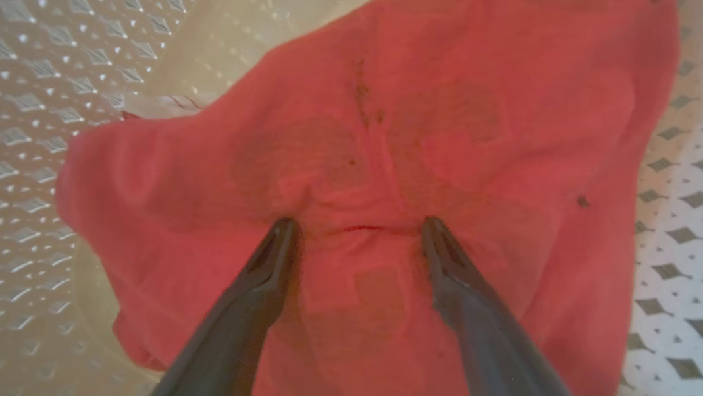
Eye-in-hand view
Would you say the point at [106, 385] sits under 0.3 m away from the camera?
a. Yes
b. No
a
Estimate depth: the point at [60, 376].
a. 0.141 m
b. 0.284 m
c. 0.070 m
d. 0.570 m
a
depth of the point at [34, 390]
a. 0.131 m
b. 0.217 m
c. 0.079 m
a
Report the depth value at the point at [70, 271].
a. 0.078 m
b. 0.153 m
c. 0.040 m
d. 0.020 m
b
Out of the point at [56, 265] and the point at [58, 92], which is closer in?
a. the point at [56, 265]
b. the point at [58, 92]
b
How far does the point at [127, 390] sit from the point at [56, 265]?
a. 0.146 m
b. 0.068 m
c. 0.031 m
b
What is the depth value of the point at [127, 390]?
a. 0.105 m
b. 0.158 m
b
